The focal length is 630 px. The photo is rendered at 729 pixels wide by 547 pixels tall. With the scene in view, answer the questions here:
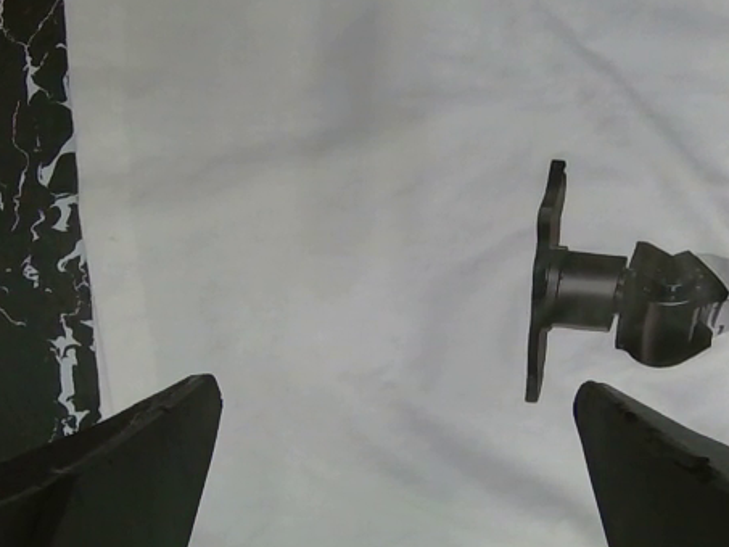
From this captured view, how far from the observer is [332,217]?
27.8 cm

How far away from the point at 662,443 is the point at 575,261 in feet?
0.645

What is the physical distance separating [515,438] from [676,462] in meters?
0.228

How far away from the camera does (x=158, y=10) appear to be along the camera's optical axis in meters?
0.253

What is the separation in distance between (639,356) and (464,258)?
4.13 inches

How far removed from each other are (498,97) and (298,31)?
0.281 feet

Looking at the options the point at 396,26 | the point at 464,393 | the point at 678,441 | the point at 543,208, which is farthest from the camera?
the point at 464,393

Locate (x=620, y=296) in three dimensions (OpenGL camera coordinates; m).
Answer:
(0.123, -0.011, -0.293)

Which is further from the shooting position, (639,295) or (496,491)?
(496,491)

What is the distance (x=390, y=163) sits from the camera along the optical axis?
27.2 centimetres

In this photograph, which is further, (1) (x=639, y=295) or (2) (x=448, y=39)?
(1) (x=639, y=295)

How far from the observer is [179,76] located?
10.24 inches

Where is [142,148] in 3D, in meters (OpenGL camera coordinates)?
(-0.091, 0.051, -0.267)

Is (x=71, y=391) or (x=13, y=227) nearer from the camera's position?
(x=13, y=227)

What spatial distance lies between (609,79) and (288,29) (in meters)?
0.135

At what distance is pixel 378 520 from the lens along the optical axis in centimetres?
32.5

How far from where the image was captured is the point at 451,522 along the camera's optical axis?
1.076 ft

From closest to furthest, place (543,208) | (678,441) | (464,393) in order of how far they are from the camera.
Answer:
(678,441), (543,208), (464,393)

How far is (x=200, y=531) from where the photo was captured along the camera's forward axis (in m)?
0.322

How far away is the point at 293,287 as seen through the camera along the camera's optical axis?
286 mm

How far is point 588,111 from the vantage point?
269mm

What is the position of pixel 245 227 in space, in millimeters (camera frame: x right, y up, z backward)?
(-51, 19, -278)

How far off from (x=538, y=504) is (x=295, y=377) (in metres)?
0.150
